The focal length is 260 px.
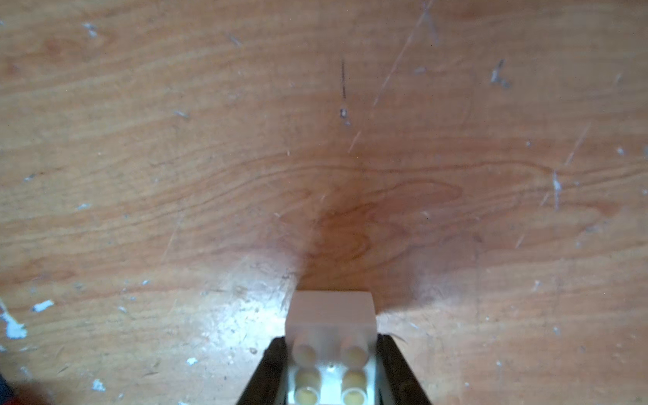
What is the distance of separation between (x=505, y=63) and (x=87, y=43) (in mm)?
146

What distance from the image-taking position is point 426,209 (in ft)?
0.323

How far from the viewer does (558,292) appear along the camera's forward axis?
102 mm

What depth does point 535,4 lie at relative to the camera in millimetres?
81

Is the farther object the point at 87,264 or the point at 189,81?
the point at 87,264

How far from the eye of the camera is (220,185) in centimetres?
10.3

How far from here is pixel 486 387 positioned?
0.115 metres

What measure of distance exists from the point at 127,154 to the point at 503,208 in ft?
0.477

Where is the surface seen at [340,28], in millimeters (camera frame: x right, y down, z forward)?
(6, -55, 87)

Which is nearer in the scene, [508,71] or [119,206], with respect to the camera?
[508,71]

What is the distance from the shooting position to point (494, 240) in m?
0.099

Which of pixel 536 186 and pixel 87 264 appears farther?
pixel 87 264

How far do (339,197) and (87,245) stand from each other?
0.109m

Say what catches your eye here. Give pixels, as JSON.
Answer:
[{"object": "small white square studded brick", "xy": [331, 313]}]

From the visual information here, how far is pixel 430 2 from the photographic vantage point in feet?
0.273

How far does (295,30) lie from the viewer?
3.47 inches

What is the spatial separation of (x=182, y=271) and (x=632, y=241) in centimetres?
18.0

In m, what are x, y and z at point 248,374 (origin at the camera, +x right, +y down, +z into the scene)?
(-0.035, 0.075, 0.122)
